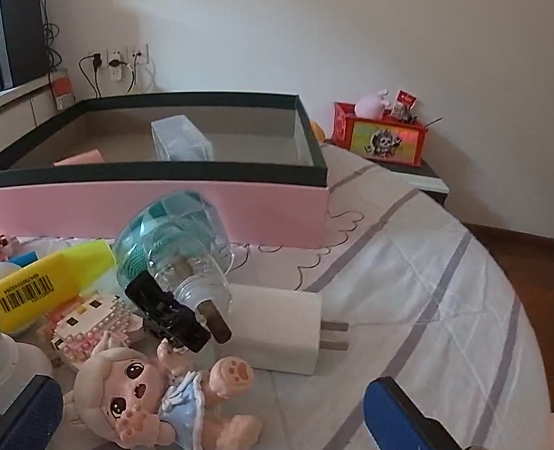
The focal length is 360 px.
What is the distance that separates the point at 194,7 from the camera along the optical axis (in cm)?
117.7

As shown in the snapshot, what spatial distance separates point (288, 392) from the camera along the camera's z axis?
0.498ft

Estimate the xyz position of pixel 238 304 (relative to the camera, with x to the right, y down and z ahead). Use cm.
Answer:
(-1.9, 3.9, 17.3)

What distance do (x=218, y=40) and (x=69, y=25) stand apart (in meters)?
0.622

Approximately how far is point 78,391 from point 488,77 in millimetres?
1769

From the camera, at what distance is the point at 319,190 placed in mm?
231

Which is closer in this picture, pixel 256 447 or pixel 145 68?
pixel 256 447

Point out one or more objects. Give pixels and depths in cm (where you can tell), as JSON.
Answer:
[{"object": "black clip", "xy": [171, 316], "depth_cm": 10.8}, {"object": "clear container", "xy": [183, 141]}, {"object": "teal bottle", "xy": [177, 246], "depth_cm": 18.3}, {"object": "small doll", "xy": [159, 404], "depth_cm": 11.5}, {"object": "pink box", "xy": [61, 209], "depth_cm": 23.1}, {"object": "white charger", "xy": [276, 328], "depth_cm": 16.2}]

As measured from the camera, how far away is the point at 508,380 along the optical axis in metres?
0.160

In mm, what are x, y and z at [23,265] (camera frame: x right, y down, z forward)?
(-155, 21, 183)

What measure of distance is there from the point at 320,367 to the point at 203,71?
1363 millimetres

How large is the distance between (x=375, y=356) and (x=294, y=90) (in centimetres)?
134.3

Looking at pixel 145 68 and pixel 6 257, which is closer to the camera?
pixel 6 257

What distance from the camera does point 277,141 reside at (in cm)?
43.1

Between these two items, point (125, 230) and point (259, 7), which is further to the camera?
point (259, 7)

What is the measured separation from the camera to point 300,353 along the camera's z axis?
0.505 feet

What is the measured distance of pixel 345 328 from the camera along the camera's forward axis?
7.17 inches

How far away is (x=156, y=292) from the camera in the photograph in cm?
10.9
